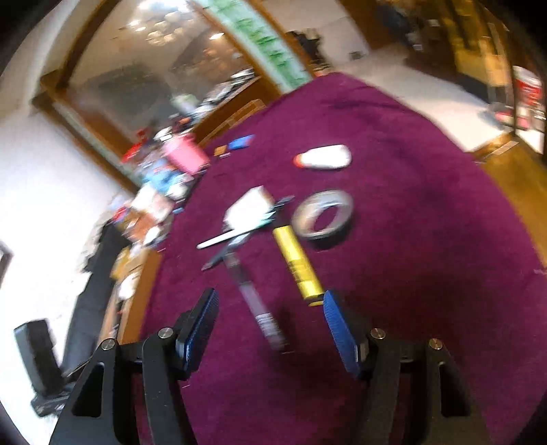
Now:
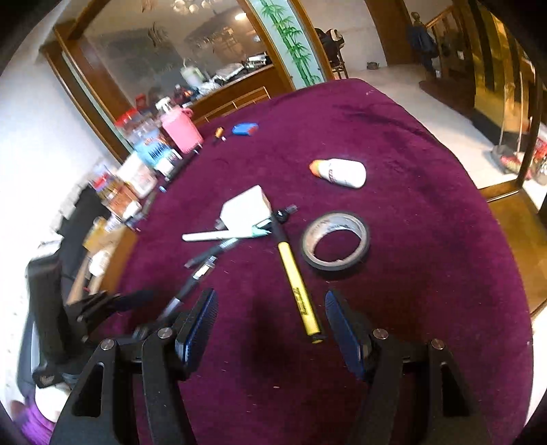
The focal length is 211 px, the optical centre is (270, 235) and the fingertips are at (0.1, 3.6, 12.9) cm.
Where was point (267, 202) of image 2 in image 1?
[266, 198]
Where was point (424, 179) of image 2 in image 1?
[398, 145]
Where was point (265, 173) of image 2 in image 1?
[262, 175]
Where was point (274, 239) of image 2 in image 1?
[275, 226]
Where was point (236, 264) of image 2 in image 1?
[246, 256]
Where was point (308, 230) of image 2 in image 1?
[301, 212]
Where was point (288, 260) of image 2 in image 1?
[287, 239]
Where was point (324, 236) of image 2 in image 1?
[318, 213]
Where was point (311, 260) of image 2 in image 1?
[307, 234]
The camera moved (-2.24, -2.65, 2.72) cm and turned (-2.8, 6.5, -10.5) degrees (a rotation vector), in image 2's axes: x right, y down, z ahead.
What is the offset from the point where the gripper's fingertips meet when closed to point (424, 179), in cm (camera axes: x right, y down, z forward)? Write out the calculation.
In image 1: (398, 145)
Lens distortion: too large to triangulate
Estimated depth ≈ 17.1 cm
Right of the camera ≈ 16.2 cm
Down from the camera ≈ -5.9 cm
Offset = (right, down, depth) - fingertips = (16.2, -5.9, 17.1) - (0.1, 3.6, 12.9) = (16.1, -9.5, 4.2) cm
Would the fingertips close on that exact spot? no
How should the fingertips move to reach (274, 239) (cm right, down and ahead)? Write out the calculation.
In image 1: (275, 226)
Lens distortion: small
Without the rotation = (275, 226) rotated by (2.8, -6.5, 10.5) degrees = (254, 215)
Disparity in y = 215 - 239 = -24 px
Pixels from centre = 215 - 235 = -20 px
Depth = (focal length * move down - pixels from centre * move ahead) / disparity = (211 * (-2.65) - (-20) * 2.72) / (-24) = (-559.15 - (-54.4)) / (-24) = -504.75 / (-24) = 21.0 cm
Right of the camera = (x - centre x) * depth / focal length = (274 - 270) * 21.0 / 211 = 0.4 cm
Down from the camera = (y - centre y) * depth / focal length = (239 - 235) * 21.0 / 211 = 0.4 cm
Offset = (right, down, depth) - fingertips = (0.4, 0.4, 21.0) - (0.1, 3.6, 12.9) = (0.3, -3.2, 8.1) cm
Would the fingertips close on that exact spot? no
